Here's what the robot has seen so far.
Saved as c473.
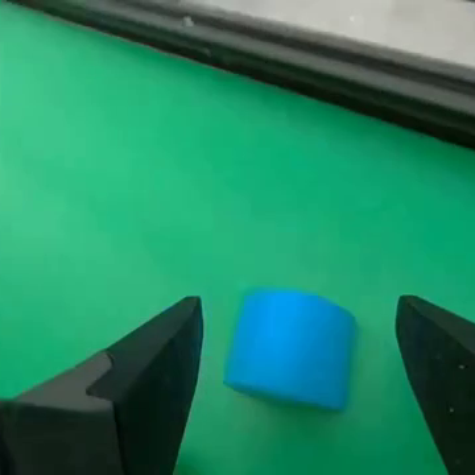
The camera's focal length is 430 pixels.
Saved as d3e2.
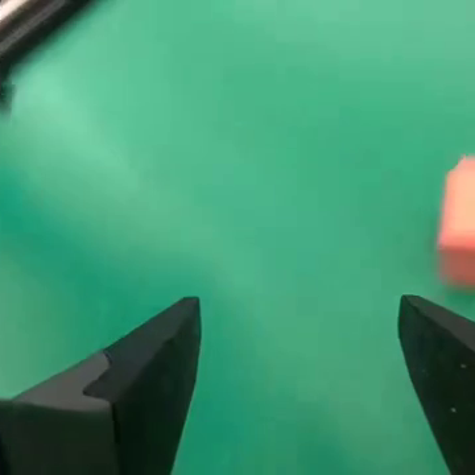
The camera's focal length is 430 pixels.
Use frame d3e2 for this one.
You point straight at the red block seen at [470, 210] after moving 56 millimetres right and 18 millimetres up.
